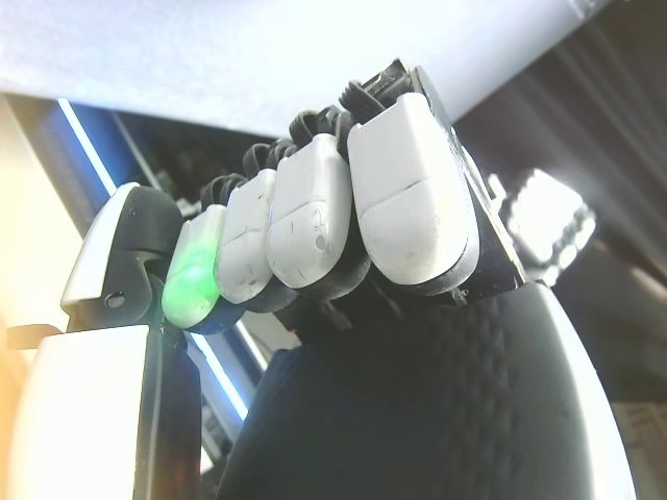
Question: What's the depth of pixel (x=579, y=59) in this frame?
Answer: 76.5 cm.

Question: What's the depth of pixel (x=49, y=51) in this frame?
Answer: 20.7 cm.

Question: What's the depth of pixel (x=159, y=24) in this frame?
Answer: 23.5 cm.

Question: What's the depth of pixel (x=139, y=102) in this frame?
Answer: 27.9 cm.

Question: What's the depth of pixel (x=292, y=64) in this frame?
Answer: 34.6 cm.

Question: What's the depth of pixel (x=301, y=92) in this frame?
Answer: 39.7 cm.

